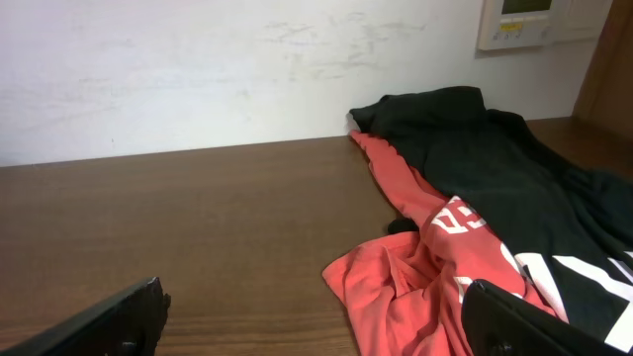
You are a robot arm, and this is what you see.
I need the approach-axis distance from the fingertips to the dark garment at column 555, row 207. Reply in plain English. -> Projected onto the approach axis, the distance from the fingertips to the dark garment at column 555, row 207 comes to 20.5 cm.
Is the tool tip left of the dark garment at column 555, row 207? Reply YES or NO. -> YES.
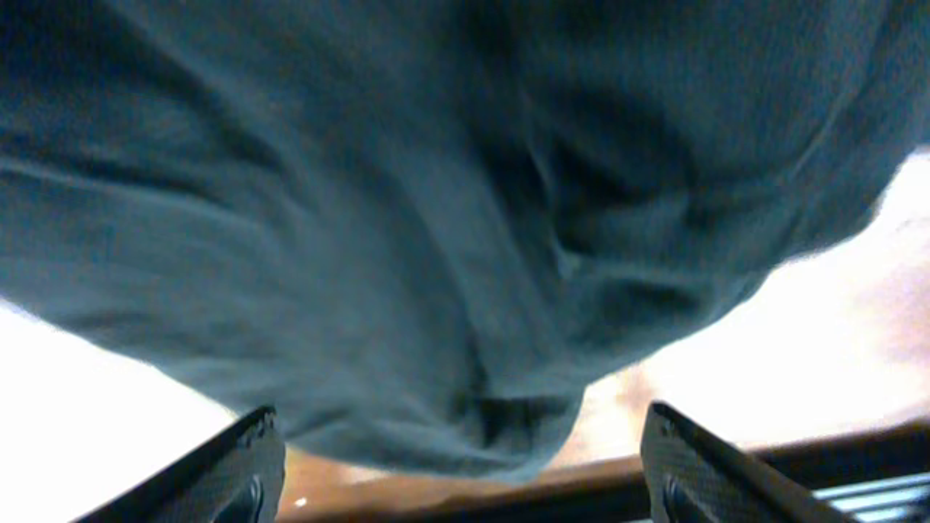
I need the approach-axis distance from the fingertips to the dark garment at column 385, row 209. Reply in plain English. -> Projected onto the approach axis, the distance from the fingertips to the dark garment at column 385, row 209 comes to 5.1 cm.
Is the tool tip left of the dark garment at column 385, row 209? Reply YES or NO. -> NO.
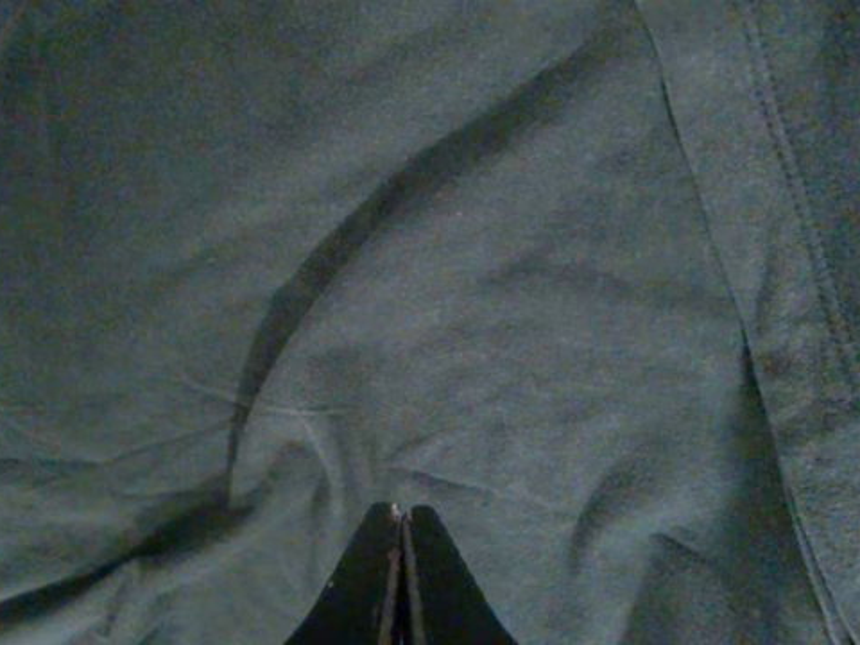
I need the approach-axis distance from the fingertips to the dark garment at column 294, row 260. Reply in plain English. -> Projected onto the approach axis, the distance from the fingertips to the dark garment at column 294, row 260 comes to 11.8 cm.
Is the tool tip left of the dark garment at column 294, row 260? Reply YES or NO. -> NO.
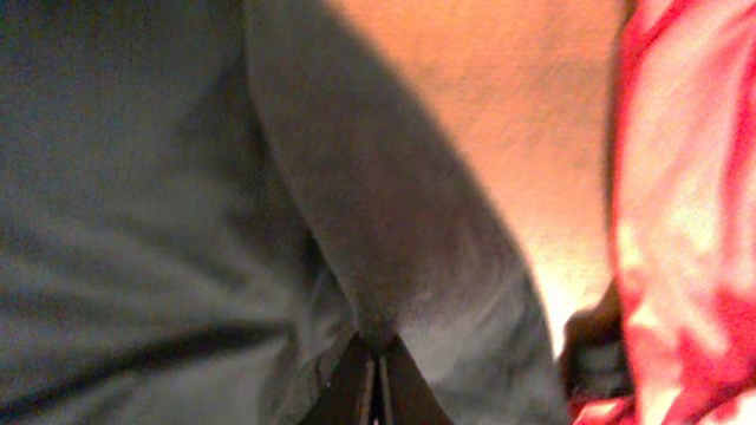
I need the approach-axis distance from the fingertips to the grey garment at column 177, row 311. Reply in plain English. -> Projected onto the approach axis, the distance from the fingertips to the grey garment at column 177, row 311 comes to 8.3 cm.
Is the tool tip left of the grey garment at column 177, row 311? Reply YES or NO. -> NO.
